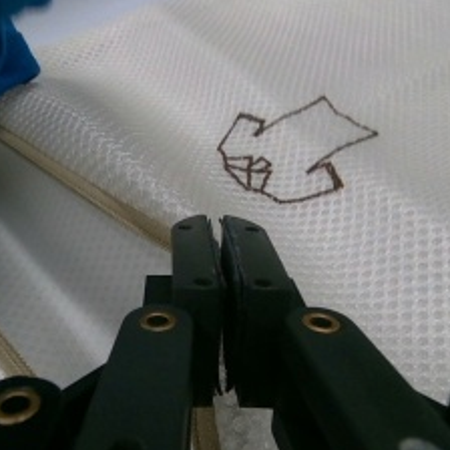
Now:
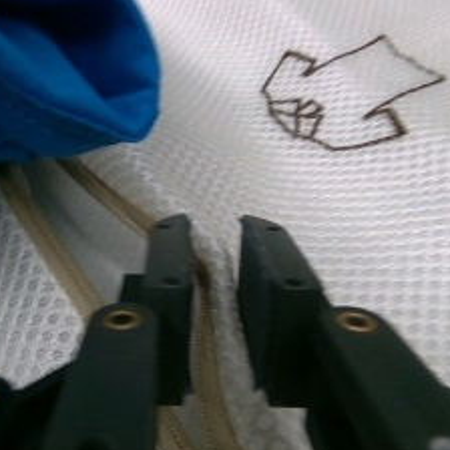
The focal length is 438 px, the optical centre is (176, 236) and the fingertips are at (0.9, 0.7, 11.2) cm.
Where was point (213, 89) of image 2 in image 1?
[175, 146]
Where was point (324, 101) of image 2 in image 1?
[272, 158]
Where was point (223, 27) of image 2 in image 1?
[185, 92]
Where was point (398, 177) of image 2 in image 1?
[336, 229]
